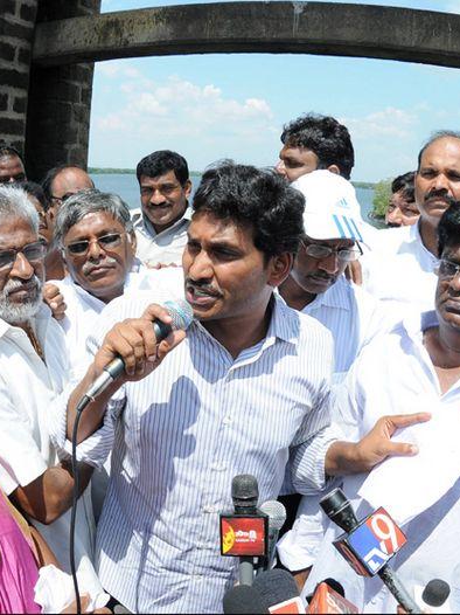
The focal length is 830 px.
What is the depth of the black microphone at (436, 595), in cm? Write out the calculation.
Edges: (436, 578), (436, 612)
Actual size across the line of sight ≈ 6.0 cm
Size in pixels = 612 − 578 = 34 px
Distance = focal length × actual size / size in pixels = 830 × 6.0 / 34 = 146.5 cm
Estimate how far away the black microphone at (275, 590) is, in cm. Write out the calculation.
Edges: (253, 585), (298, 585)
Actual size across the line of sight ≈ 9.2 cm
Size in pixels = 298 − 253 = 45 px
Distance = focal length × actual size / size in pixels = 830 × 9.2 / 45 = 169.7 cm
